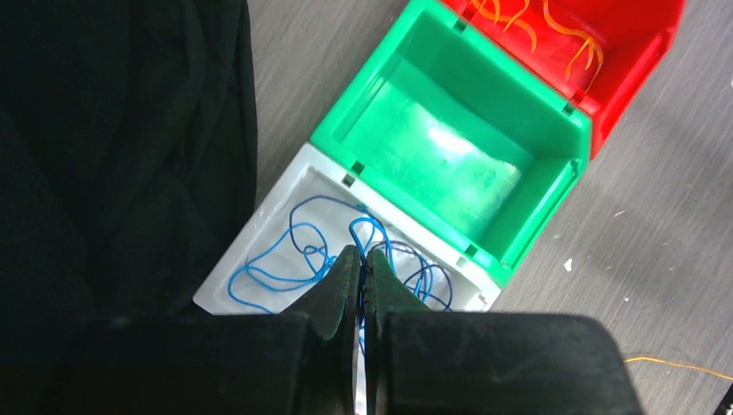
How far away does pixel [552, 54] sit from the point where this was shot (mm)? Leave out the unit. 314
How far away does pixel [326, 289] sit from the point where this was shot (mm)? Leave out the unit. 98
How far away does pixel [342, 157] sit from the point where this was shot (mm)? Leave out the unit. 230
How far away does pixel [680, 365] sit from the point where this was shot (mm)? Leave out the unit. 335
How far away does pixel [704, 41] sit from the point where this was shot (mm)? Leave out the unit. 331
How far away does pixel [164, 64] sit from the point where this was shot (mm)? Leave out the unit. 222
